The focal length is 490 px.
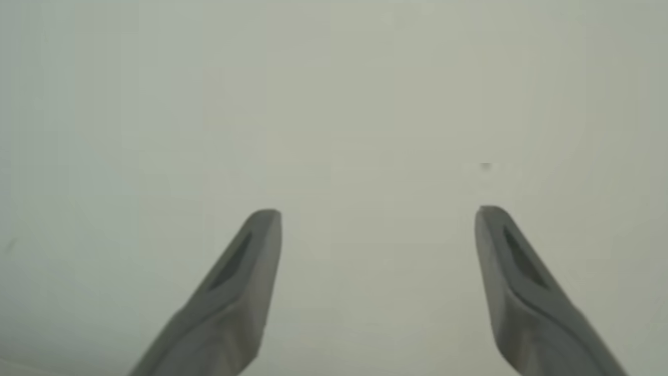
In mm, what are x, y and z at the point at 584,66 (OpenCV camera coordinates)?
(205, -101, 381)

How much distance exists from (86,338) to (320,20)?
370 millimetres

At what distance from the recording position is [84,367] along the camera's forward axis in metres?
0.50

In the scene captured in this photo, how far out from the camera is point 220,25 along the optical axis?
1.318ft

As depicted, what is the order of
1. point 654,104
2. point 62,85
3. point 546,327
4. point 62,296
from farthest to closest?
point 62,296
point 62,85
point 654,104
point 546,327

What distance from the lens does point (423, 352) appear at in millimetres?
470

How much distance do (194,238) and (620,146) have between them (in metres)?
0.38

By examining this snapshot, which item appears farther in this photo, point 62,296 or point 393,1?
point 62,296

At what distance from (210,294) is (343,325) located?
400mm

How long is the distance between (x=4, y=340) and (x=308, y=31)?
16.26 inches

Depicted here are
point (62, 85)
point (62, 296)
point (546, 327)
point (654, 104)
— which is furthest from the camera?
point (62, 296)

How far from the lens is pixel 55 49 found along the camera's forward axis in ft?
1.36

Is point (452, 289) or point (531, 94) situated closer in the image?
point (531, 94)

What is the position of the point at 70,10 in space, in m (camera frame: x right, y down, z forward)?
(-0.202, -0.137, 0.407)

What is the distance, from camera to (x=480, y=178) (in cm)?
41.7

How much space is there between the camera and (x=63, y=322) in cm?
48.7

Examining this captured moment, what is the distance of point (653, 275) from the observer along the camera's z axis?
0.42 metres

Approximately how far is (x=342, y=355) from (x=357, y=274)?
0.294ft

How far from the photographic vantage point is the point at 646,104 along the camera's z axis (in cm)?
38.2

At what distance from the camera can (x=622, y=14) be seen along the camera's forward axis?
1.200ft

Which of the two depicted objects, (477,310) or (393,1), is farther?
(477,310)

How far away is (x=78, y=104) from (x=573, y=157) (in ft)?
1.37

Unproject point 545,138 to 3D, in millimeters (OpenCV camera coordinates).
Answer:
(182, -43, 401)
